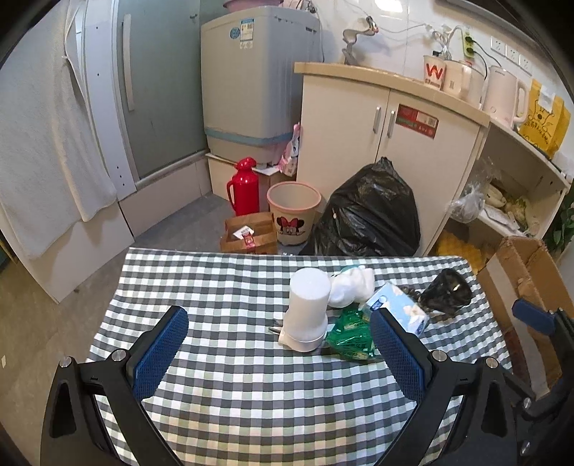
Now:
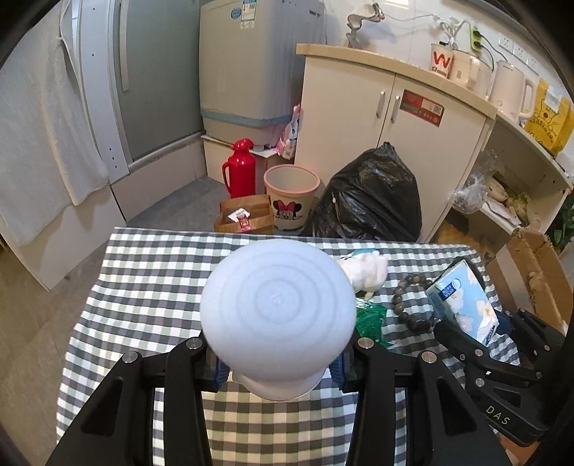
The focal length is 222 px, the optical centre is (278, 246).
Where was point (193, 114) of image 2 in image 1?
[197, 133]
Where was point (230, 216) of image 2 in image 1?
[235, 233]
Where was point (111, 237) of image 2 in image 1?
[127, 257]
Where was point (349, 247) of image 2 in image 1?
[342, 264]
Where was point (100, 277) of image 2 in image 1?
[118, 292]
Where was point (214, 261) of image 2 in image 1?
[221, 279]
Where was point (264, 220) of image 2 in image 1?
[268, 237]
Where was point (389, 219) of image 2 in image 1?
[388, 233]
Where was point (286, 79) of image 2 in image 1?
[286, 98]
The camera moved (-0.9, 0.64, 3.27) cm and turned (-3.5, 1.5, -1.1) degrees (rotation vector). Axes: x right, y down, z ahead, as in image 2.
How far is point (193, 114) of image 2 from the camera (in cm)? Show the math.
Same point in image 1: (197, 133)
Lens distortion: too large to triangulate
Estimated depth ≈ 99.3 cm
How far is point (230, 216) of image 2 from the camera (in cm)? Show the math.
Same point in image 1: (235, 233)
Lens distortion: small
With the camera's turn undone = (235, 233) rotated by (3.5, -1.5, 1.1) degrees = (229, 218)
Disparity in y = 218 - 216 = 2 px, too small to triangulate
Estimated depth ≈ 70.1 cm
